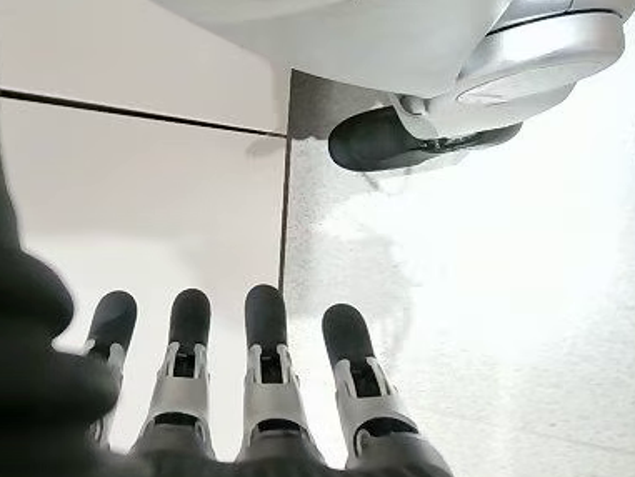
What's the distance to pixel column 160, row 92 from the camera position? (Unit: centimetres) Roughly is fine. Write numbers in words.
twenty-eight centimetres
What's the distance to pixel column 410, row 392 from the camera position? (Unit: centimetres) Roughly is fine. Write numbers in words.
sixty-five centimetres
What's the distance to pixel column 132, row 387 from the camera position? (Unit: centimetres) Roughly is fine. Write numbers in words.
twenty-eight centimetres
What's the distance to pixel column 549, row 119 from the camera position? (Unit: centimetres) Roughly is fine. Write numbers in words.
fifty-seven centimetres
